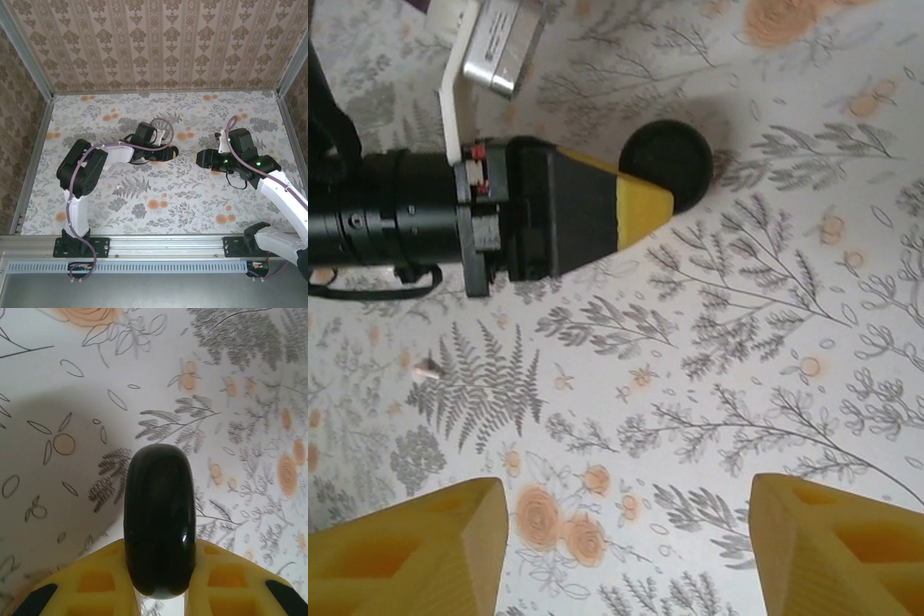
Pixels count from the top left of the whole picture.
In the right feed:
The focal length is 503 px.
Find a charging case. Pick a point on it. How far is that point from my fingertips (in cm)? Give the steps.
Where the fingertips would meet: pixel (628, 498), depth ≈ 9.3 cm
Charging case: pixel (666, 163), depth ≈ 25.5 cm
Ahead = object depth - fingertip depth = 25.5 - 9.3 = 16.2 cm
Right of the fingertips ≈ 2.1 cm
Down from the fingertips ≈ -10.9 cm
Distance = √(ahead² + right² + down²) = √(16.2² + 2.1² + (-10.9)²) = 19.6 cm
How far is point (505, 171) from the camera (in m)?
0.208
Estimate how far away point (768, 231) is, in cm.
26.2
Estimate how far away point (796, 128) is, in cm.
26.0
